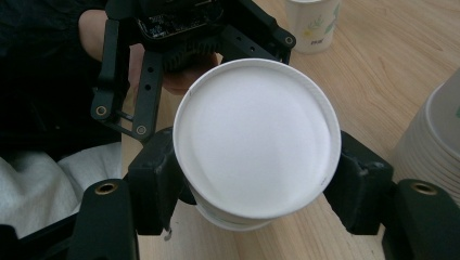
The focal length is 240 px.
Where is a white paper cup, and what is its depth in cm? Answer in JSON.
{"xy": [256, 134], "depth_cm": 7.8}
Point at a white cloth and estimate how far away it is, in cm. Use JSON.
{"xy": [43, 184], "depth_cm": 26.8}
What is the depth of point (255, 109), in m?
0.080
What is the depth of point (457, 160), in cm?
12.5
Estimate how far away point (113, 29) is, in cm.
12.9
